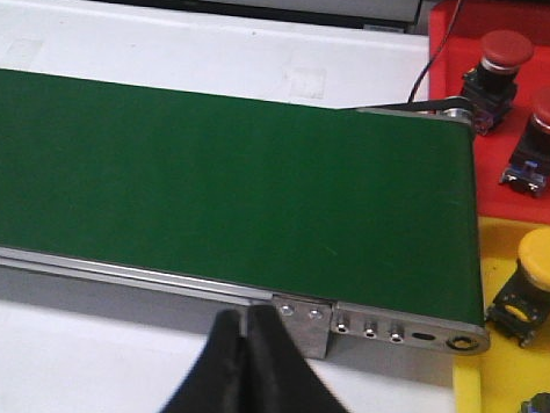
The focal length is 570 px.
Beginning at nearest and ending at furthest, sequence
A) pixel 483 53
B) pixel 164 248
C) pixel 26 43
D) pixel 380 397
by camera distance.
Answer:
1. pixel 164 248
2. pixel 380 397
3. pixel 483 53
4. pixel 26 43

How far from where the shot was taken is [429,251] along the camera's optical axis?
0.328 metres

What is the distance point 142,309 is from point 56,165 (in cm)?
11.1

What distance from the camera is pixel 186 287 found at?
1.050 ft

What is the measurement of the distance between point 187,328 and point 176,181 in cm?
9.8

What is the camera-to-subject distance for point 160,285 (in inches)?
12.73

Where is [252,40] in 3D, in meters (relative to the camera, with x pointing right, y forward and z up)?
(-0.022, 0.559, 0.164)

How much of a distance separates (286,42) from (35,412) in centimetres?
39.0

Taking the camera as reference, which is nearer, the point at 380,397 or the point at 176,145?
the point at 380,397

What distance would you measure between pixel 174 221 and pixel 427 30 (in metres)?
0.358

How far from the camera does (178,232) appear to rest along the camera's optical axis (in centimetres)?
33.4

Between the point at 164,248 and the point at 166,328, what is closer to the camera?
the point at 164,248

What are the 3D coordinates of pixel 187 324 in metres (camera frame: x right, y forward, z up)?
(-0.058, 0.376, -0.078)

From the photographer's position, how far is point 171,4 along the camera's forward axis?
1.947 feet

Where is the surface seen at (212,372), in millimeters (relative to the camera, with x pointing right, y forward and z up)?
(-10, 88, -26)

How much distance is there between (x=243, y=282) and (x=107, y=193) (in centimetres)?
10.7

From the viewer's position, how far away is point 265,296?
1.032ft

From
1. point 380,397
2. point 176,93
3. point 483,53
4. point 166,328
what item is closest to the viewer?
point 380,397

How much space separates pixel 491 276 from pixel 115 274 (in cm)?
25.0

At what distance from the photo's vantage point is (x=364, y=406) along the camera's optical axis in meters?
0.347

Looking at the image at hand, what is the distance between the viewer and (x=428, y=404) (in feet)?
1.142

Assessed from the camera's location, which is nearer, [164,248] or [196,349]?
[164,248]

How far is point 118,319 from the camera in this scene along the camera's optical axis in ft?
1.236
